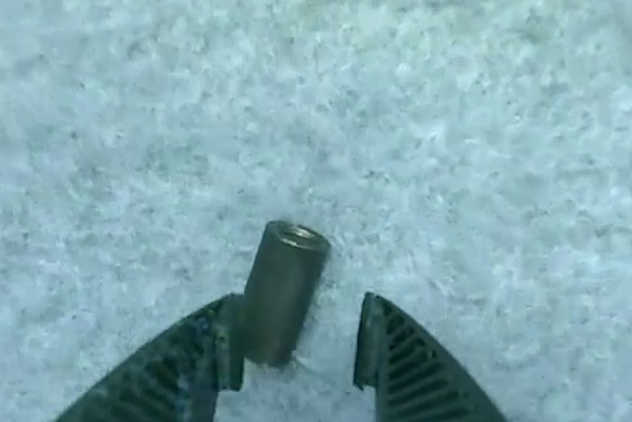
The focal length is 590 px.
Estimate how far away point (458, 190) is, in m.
0.15
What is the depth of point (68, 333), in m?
0.18
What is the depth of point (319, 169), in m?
0.15
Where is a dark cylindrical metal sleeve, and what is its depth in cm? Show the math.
Location: (285, 289)
Endpoints: (256, 362), (302, 226)
Apparent size = sqrt((302 - 256)^2 + (362 - 226)^2) = 144 px
Physical size: about 3.7 cm
Distance from the camera = focal length * physical size / apparent size = 590 * 3.7 / 144 = 15.2 cm
